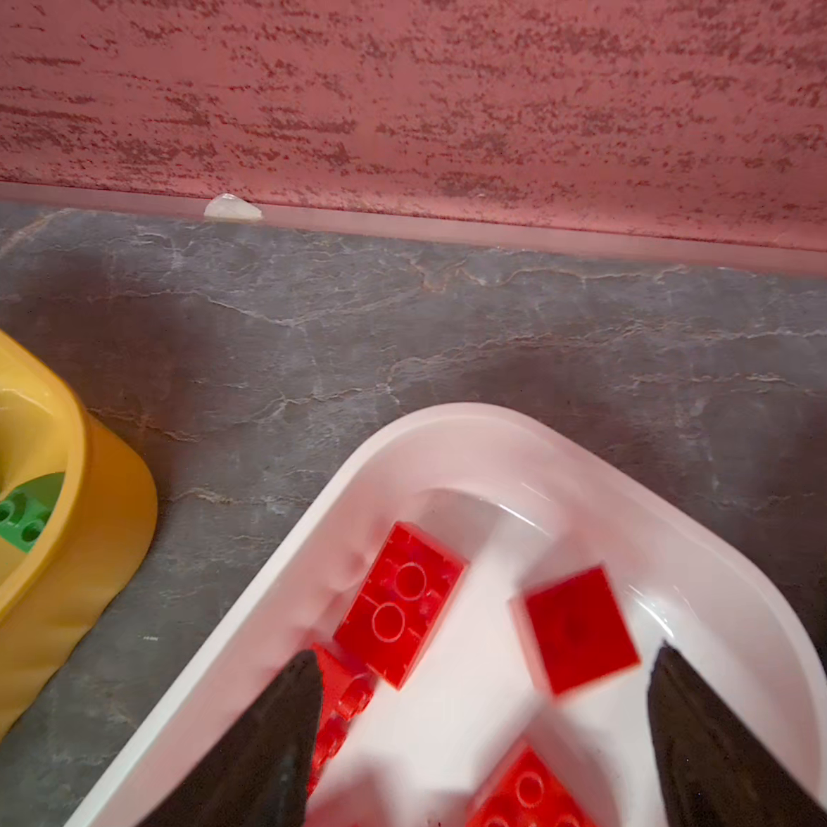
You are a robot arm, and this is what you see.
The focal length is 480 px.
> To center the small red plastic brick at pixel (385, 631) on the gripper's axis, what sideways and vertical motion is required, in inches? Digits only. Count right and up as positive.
-1.3, -2.3
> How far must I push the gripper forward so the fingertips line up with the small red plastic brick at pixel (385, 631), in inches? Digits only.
2.4
